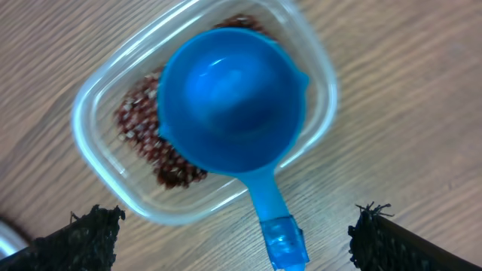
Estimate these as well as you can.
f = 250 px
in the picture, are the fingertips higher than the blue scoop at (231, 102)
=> no
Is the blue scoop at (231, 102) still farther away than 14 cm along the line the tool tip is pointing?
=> no
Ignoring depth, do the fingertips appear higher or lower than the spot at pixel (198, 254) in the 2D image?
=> higher
